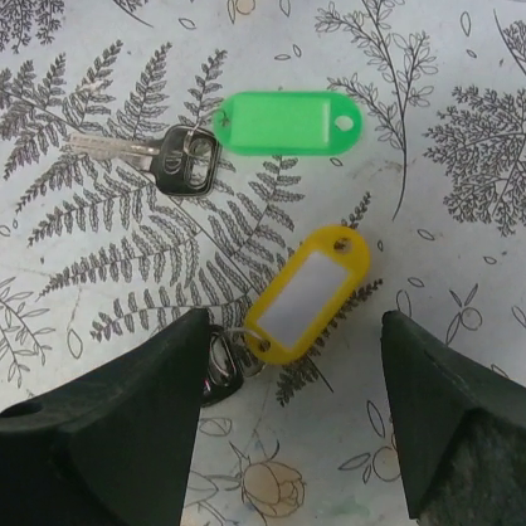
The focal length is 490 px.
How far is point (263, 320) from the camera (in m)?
0.147
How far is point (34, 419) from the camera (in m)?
0.067
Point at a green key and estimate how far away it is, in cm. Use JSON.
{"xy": [257, 123], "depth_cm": 16.1}
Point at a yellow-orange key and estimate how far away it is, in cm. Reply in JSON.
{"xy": [307, 293], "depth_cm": 14.8}
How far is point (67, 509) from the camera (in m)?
0.062
